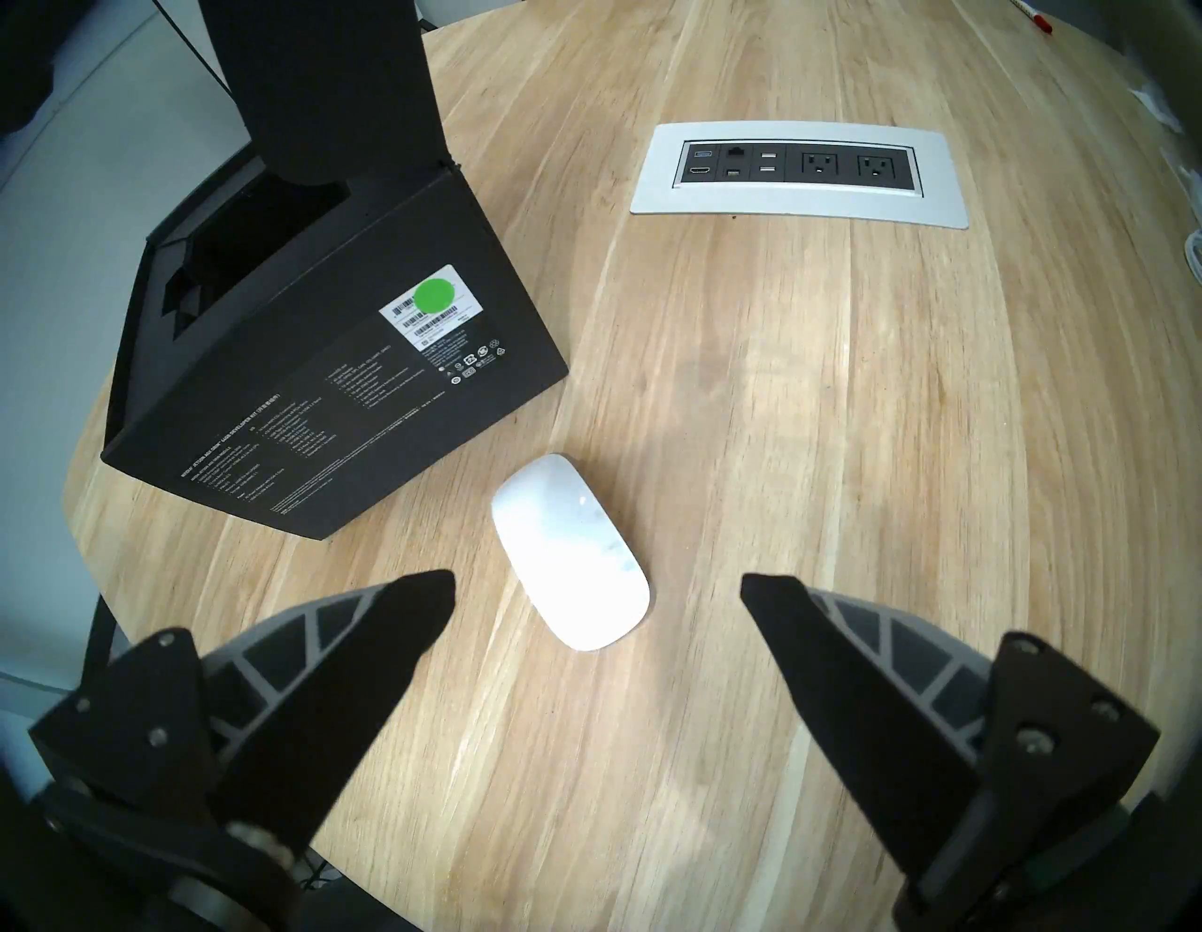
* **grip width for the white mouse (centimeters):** 6.1
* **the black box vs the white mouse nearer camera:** black box
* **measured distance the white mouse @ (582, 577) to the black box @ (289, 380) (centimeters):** 17.3
